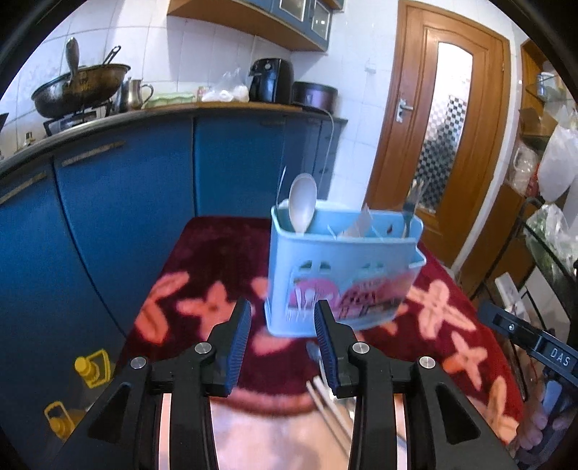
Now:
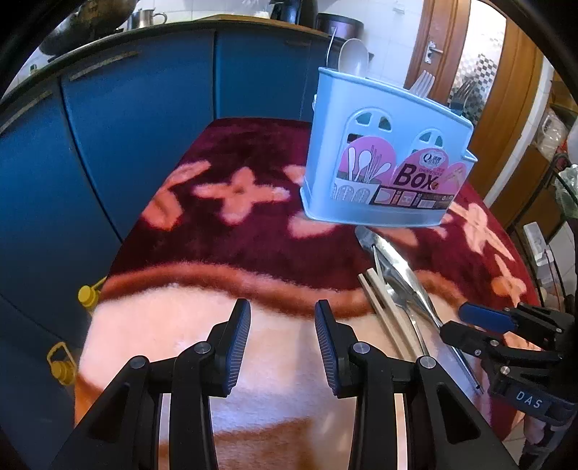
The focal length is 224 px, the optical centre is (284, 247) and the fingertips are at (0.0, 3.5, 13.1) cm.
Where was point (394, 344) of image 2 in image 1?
[334, 436]
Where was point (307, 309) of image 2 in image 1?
[264, 411]
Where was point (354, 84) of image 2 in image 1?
[295, 242]
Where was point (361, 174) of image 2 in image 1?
[308, 304]
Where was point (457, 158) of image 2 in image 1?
[401, 270]
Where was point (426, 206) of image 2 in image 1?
[376, 310]
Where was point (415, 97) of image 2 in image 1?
[352, 241]
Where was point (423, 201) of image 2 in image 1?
[371, 309]
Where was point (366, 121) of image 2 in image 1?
[308, 266]
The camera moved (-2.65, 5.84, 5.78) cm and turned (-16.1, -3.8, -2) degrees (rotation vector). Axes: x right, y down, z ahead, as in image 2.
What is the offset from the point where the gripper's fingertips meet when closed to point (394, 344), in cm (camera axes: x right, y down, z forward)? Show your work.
Match in image 1: (334, 436)
Lens distortion: too large to triangulate
Estimated depth: about 13.8 cm
Right of the camera: about 8.1 cm
Down from the camera: about 7.1 cm
From the fingertips = (right, down, depth) - fingertips = (8.1, 7.1, 13.8) - (0.0, 3.5, 13.1) = (8.1, 3.6, 0.7) cm
Between the fingers? no
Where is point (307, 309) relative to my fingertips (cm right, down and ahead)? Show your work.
Match in image 1: (264, 411)
Lens distortion: too large to triangulate
Estimated depth: about 15.1 cm
Right of the camera = (x - centre x) * depth / focal length = (307 - 284) * 15.1 / 224 = 1.6 cm
Down from the camera = (y - centre y) * depth / focal length = (309 - 247) * 15.1 / 224 = 4.2 cm
From the fingertips = (right, down, depth) - fingertips = (1.6, 4.2, 15.1) - (0.0, 3.5, 13.1) = (1.6, 0.7, 2.0) cm
Between the fingers? no
